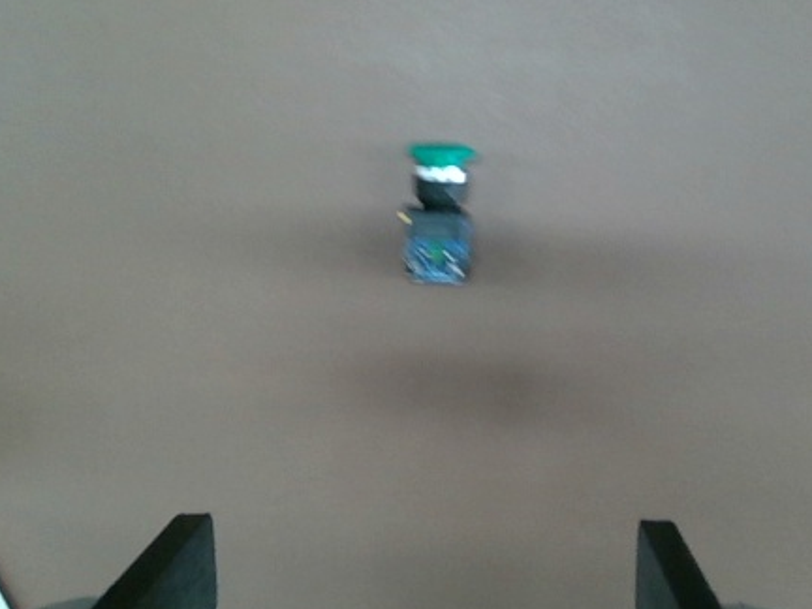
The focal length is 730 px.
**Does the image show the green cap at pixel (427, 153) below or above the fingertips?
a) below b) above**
b

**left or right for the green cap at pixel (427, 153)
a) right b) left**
b

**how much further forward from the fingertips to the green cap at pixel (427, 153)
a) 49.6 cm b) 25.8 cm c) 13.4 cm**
b

